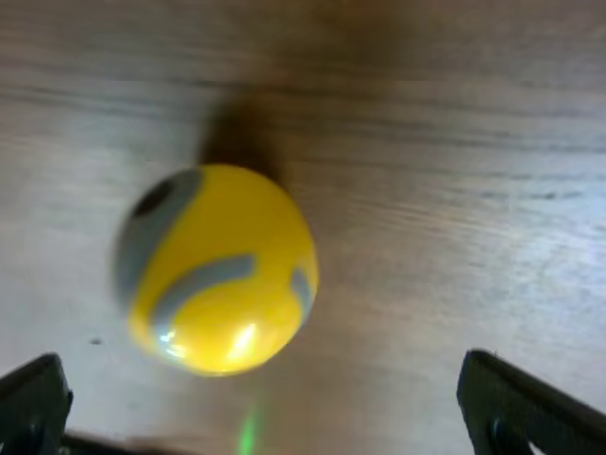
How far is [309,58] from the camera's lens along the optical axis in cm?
10.9

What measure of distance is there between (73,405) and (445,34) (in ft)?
1.090

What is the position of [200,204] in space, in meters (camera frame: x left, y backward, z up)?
(0.025, -0.096, 0.006)

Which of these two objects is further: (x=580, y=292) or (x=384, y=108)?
(x=580, y=292)

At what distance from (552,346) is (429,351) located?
46 mm

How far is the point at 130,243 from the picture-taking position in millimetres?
99

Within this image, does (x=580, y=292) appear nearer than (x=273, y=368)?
Yes

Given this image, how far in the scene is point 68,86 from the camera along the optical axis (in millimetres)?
125

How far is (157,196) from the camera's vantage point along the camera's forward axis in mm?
102

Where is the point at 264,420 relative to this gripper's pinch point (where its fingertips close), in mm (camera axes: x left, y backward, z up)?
(15, -157, -85)

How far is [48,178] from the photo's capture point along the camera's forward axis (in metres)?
0.149

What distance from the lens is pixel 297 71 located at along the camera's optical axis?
0.112m

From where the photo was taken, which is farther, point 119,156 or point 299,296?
point 119,156

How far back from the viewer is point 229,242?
3.77 inches

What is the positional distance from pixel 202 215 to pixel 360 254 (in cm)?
7.3

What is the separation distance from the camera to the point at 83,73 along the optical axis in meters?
0.121

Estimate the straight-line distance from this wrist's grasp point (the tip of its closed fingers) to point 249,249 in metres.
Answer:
0.029

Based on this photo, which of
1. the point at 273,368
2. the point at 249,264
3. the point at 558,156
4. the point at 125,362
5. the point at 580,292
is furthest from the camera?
the point at 125,362

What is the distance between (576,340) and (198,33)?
17.3cm

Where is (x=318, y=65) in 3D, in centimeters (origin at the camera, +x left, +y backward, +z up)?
(-0.4, -11.0, 4.3)

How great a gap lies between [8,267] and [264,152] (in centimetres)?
15.3

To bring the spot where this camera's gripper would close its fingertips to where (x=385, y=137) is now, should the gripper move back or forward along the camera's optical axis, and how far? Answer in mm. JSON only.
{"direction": "forward", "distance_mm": 27}

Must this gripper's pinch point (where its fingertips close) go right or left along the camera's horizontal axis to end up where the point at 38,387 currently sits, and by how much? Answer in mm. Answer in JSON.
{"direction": "left", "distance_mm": 44}

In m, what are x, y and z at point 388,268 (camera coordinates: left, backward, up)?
(-0.031, -0.156, -0.015)

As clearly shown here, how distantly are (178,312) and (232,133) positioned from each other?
0.059m

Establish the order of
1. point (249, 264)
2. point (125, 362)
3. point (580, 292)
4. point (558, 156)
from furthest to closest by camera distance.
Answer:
point (125, 362), point (580, 292), point (558, 156), point (249, 264)

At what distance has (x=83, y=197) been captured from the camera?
0.501 ft
